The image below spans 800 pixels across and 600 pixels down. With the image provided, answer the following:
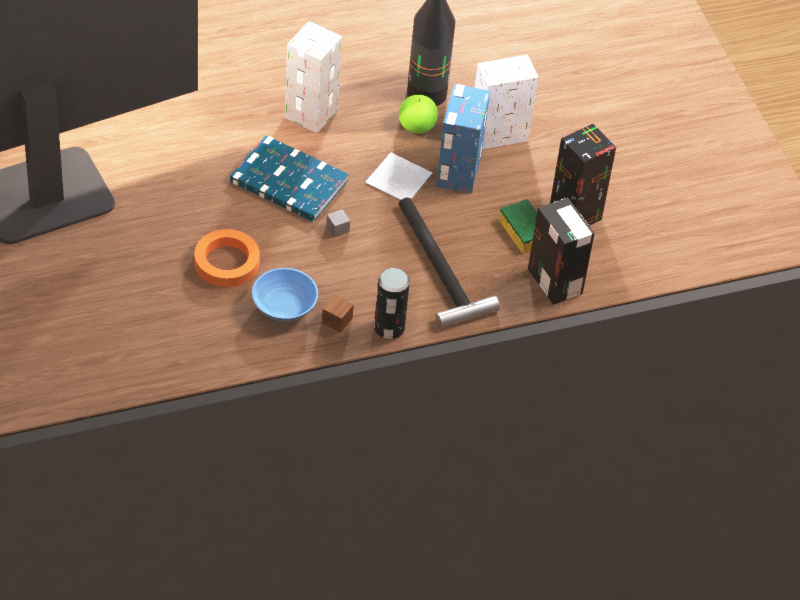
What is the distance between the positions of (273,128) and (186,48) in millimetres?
310

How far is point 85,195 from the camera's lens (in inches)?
157.65

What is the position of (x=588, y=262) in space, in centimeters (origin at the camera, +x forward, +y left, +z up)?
(388.0, -32.4, 6.4)

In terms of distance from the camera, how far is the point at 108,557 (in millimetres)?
3601

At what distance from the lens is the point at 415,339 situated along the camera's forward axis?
3857 mm

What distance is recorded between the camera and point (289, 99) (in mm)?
4129

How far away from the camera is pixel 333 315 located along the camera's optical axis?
383.3 cm

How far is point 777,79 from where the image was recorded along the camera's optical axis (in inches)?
223.84

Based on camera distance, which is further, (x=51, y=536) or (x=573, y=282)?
(x=573, y=282)

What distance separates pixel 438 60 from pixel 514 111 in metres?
0.169

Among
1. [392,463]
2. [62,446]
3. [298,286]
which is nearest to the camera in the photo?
[62,446]

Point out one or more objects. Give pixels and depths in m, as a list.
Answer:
- box (313, 76): 4.050 m
- cube (338, 223): 3.974 m

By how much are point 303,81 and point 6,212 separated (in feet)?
1.905

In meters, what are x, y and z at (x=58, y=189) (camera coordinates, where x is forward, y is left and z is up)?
(3.969, 0.601, 0.194)

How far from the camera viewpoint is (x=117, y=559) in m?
3.613

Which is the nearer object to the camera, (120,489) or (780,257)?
(120,489)

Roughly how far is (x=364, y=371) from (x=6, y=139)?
840mm

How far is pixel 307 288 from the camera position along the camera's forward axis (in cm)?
388.7
